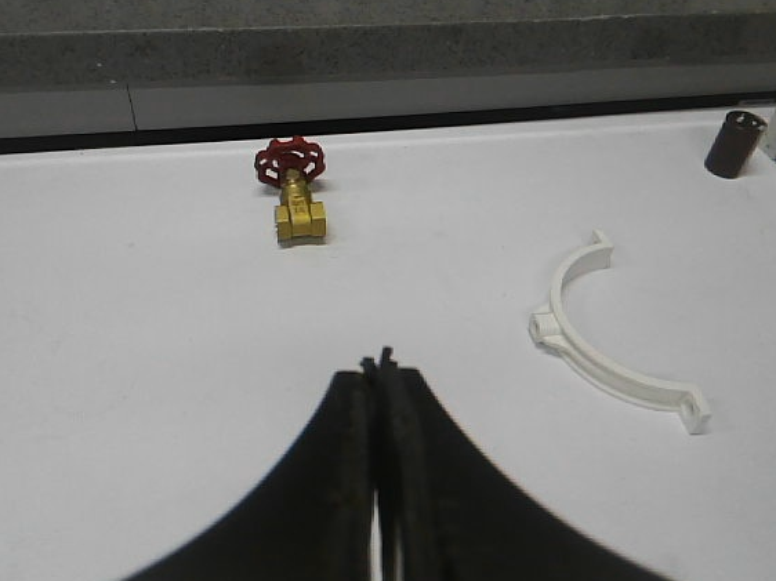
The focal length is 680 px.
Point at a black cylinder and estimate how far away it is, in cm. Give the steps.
Pixel: (735, 144)
Opposite edges: (718, 135), (751, 152)
Apparent size = √((751 - 718)² + (152 - 135)²) = 37 px
Actual size ≈ 2.8 cm
Distance from the camera = focal length × actual size / apparent size = 680 × 2.8 / 37 = 51.5 cm
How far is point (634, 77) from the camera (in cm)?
59.7
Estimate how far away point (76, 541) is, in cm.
31.9
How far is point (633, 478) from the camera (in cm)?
35.6
